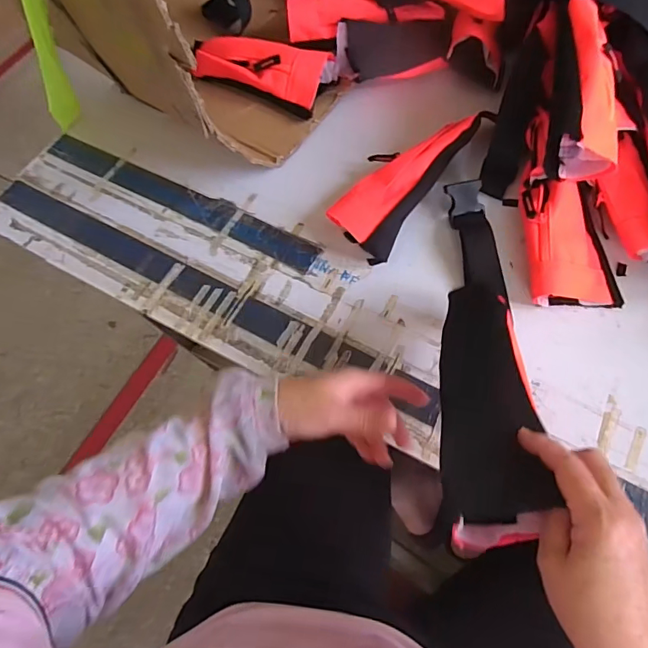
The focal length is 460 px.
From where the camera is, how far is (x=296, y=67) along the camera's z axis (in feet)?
1.982

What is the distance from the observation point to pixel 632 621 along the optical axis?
25.6 cm

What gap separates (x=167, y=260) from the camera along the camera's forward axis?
605 mm

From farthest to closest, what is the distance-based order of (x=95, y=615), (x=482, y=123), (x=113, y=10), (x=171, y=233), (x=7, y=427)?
1. (x=7, y=427)
2. (x=171, y=233)
3. (x=482, y=123)
4. (x=113, y=10)
5. (x=95, y=615)

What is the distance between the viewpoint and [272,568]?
21.93 inches

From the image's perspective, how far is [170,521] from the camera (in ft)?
1.283

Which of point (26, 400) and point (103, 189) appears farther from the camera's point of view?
point (26, 400)

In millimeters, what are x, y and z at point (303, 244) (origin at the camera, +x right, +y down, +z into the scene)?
(-23, -103, 586)

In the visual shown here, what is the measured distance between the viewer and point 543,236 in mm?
490

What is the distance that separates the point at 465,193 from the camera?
54.0 centimetres

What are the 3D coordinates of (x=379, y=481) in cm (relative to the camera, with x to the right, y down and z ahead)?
(7.3, 19.4, 59.5)

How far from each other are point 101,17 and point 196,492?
1.573 feet

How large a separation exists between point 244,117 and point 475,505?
22.69 inches

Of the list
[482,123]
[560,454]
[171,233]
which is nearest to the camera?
[560,454]

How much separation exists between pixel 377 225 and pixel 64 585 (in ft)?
1.347

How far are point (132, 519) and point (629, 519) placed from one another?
1.086 feet

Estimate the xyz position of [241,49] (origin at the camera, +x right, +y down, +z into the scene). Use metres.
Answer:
(-0.113, -0.389, 0.644)

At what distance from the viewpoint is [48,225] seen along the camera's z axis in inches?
26.20

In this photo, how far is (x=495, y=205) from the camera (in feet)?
1.829

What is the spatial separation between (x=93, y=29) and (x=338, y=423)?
50.7cm

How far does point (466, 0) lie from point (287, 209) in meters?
0.350

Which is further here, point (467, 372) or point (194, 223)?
point (194, 223)

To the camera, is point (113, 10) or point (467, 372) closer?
point (467, 372)
